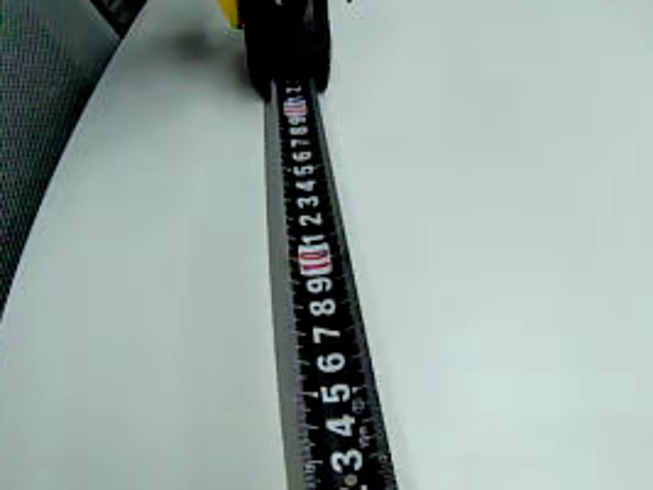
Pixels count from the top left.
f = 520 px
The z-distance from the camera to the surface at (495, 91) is 268 mm.
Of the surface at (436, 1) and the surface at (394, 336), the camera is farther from the surface at (436, 1).
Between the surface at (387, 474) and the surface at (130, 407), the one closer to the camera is the surface at (387, 474).
